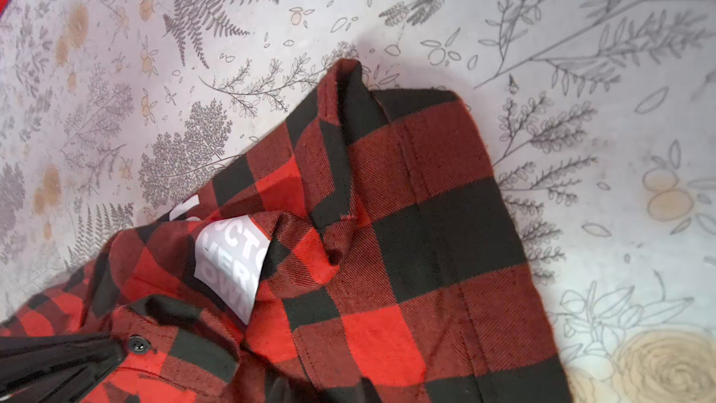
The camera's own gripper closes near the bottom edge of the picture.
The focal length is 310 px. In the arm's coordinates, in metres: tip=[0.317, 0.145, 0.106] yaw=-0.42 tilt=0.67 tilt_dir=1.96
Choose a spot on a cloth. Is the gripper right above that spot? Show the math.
Cloth: pixel (399, 298)
Spot straight below the gripper: (395, 320)
Error right in the image ~ 0.003 m
Error up in the image ~ 0.011 m
Image right, in the arm's axes = (cos(yaw), sin(yaw)) = (cos(-0.42), sin(-0.42)) = (0.913, -0.408)
Image up, in the arm's axes = (-sin(yaw), cos(yaw)) = (0.408, 0.913)
Move = error right * image right + error up * image up = 0.003 * (0.913, -0.408) + 0.011 * (0.408, 0.913) = (0.007, 0.009) m
New position = tip + move = (0.317, 0.145) + (0.007, 0.009) = (0.324, 0.154) m
Length of the move = sqrt(0.007**2 + 0.009**2) = 0.011 m
Lined up (within 0.02 m)? 0.011 < 0.02, so yes
